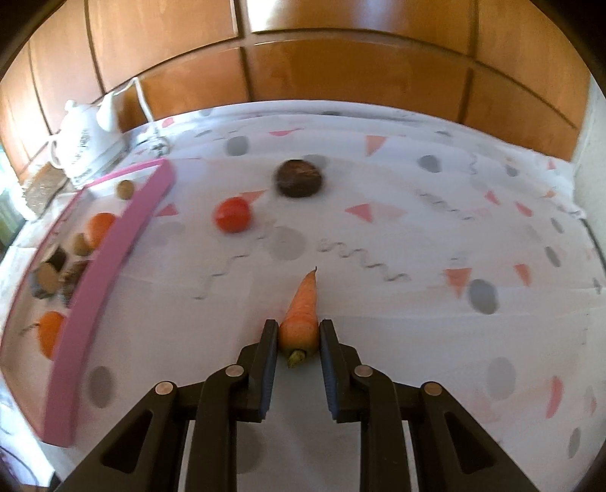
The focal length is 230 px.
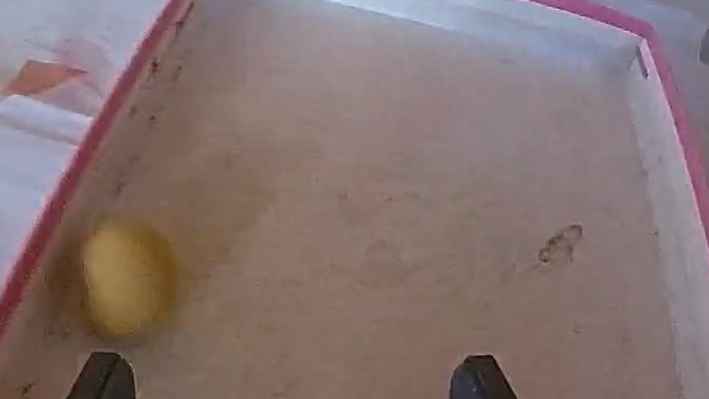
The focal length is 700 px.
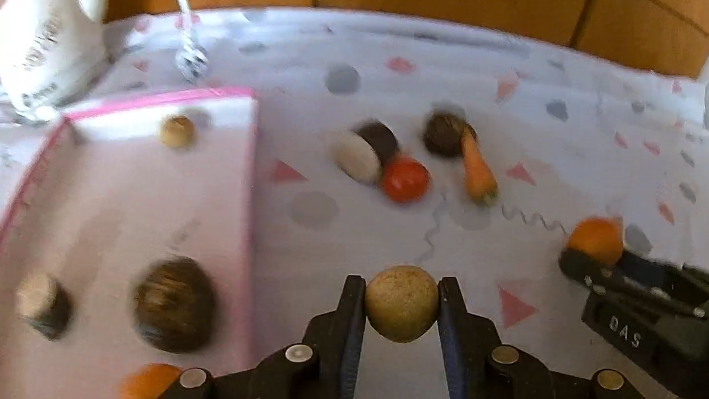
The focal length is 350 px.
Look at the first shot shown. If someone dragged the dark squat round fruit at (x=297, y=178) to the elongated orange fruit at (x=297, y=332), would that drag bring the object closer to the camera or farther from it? closer
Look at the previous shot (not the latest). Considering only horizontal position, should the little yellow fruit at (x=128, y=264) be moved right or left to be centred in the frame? right
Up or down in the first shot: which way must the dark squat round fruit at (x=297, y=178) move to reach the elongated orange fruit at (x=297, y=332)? down
